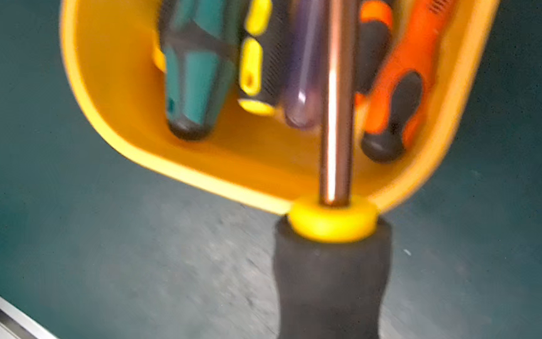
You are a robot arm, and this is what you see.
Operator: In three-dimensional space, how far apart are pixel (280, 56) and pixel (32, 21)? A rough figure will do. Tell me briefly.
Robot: Straight-line distance, pixel (280, 56) to pixel (32, 21): 6 in.
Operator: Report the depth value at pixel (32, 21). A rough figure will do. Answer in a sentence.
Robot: From the lens, pixel (32, 21) is about 11 in away.
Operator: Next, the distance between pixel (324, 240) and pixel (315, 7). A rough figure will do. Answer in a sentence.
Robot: The Euclidean distance from pixel (324, 240) to pixel (315, 7) measures 7 in.
